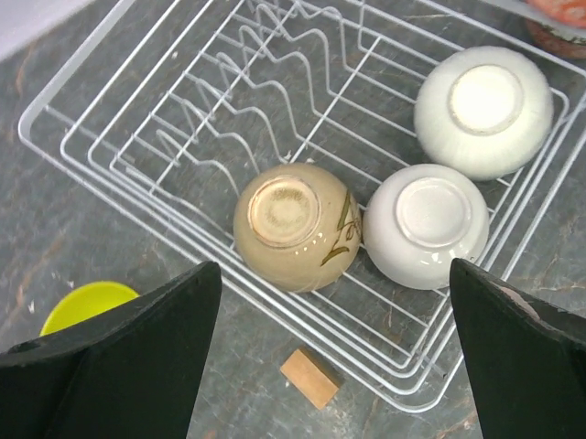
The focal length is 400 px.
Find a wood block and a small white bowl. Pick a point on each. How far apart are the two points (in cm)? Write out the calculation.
Wood block: pixel (309, 374), depth ≈ 34.0 cm
Small white bowl: pixel (425, 223), depth ≈ 30.9 cm
Gap across the image ≈ 16.0 cm
Depth gap = 34.0 - 30.9 = 3.1 cm
Total distance = sqrt(gap across the image^2 + depth gap^2) = sqrt(16.0^2 + 3.1^2) = 16.3 cm
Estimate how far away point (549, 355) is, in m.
0.080
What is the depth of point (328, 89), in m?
0.433
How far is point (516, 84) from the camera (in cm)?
30.0
